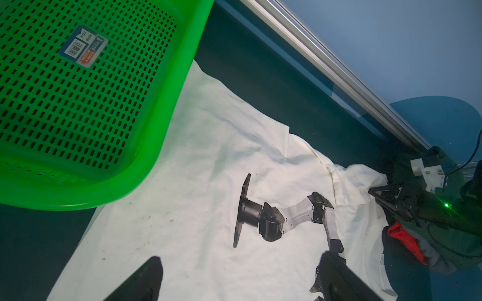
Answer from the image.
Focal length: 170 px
> Relative to the gripper's current aim, how far over and up or down is the bright green perforated basket located at (84, 120)?
The offset is 7.6 in left and 1.2 in up.
> how far to strafe and how far to raise or lower to aim at the label sticker located at (84, 45)
About 8.1 in left and 4.5 in up.
> How far off are the gripper fingertips from the white cloth located at (173, 221)?
6.9 in, roughly.
> How far forward, along the gripper's axis, is the bright green perforated basket located at (84, 120) from the tips of the jaws?
Approx. 6.0 in.
> What distance along the pointing axis separates the jaws from the label sticker located at (84, 45)?
Approx. 8.3 in.
